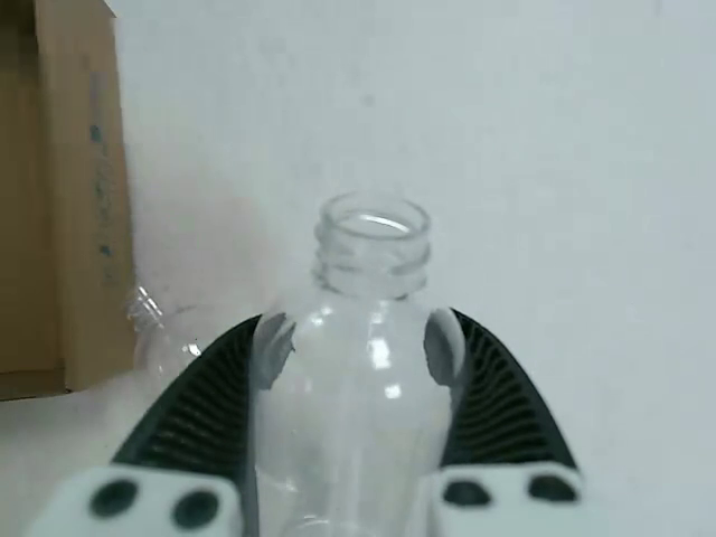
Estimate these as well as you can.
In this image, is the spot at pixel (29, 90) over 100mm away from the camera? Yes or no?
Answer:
yes
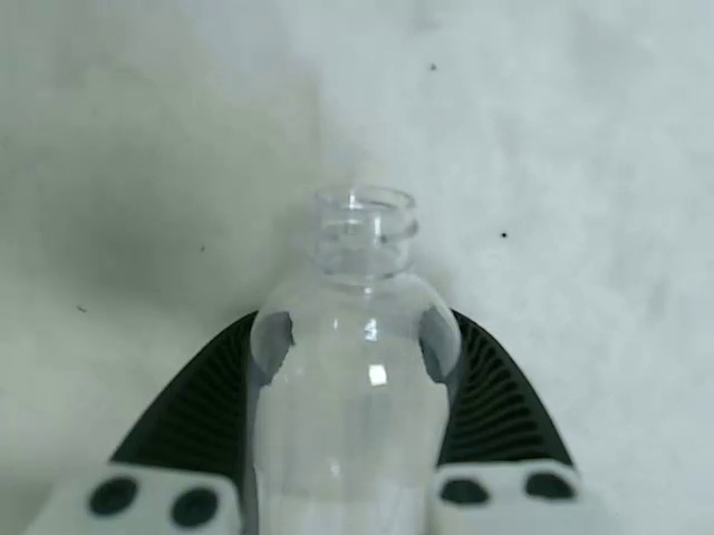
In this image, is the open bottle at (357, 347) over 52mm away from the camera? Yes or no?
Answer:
yes
